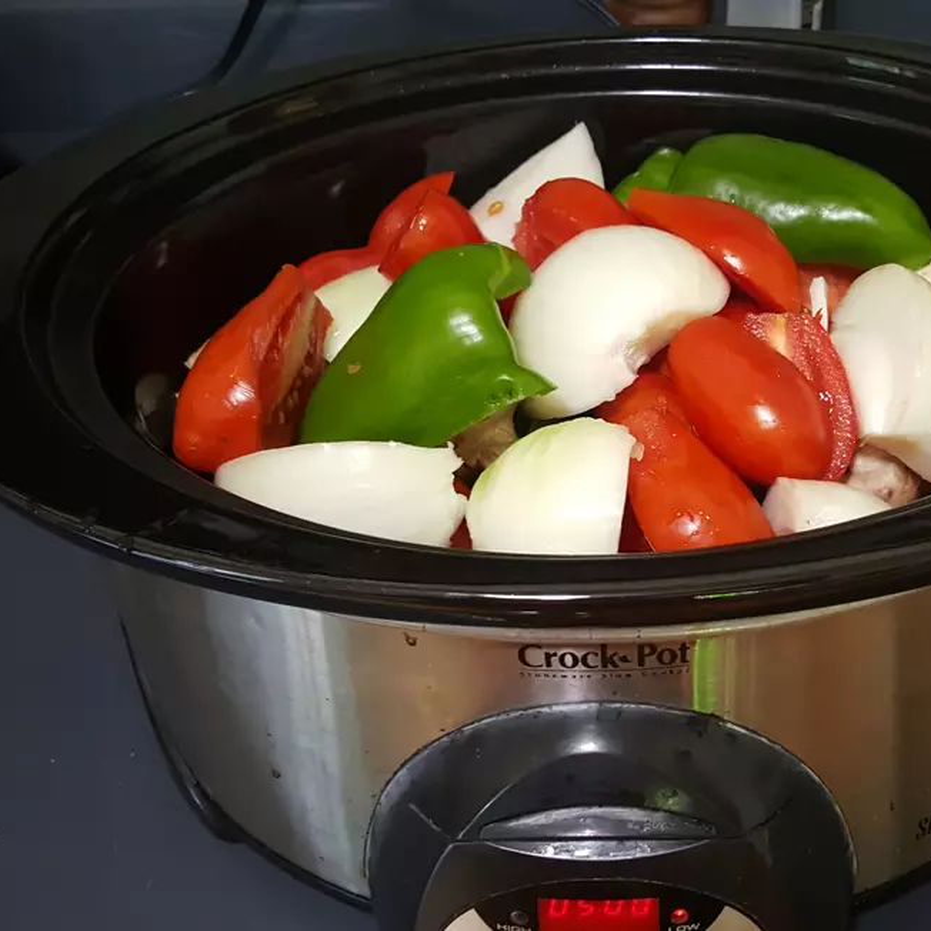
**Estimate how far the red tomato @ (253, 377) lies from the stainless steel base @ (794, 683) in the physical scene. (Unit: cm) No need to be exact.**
20 centimetres

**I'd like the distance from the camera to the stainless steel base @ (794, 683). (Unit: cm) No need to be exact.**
52 centimetres

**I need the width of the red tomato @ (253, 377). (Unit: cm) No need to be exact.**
4 centimetres

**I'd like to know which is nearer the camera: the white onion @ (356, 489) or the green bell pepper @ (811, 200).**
the white onion

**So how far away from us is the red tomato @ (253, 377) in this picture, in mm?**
594 millimetres

